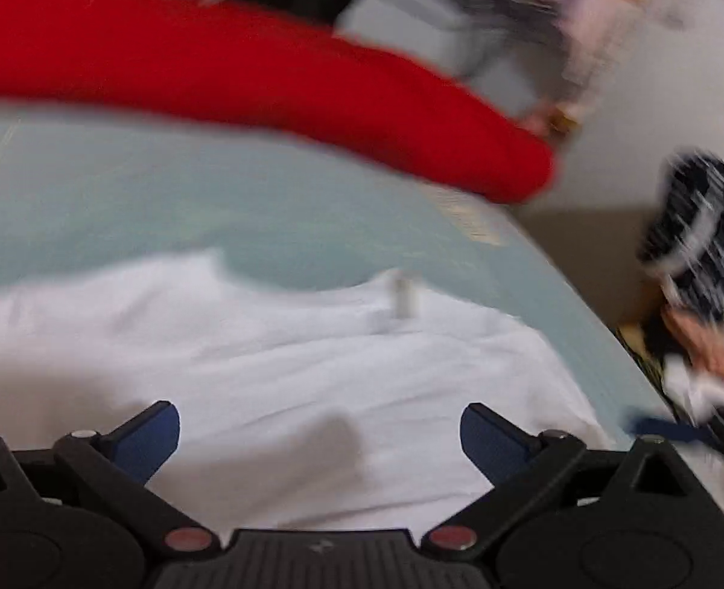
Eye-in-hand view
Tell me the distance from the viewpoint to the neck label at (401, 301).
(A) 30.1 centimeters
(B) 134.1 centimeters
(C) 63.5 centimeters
(A) 30.1 centimeters

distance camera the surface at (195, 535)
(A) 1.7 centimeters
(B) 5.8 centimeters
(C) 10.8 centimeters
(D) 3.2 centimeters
(B) 5.8 centimeters

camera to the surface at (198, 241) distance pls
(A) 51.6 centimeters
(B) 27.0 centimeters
(B) 27.0 centimeters

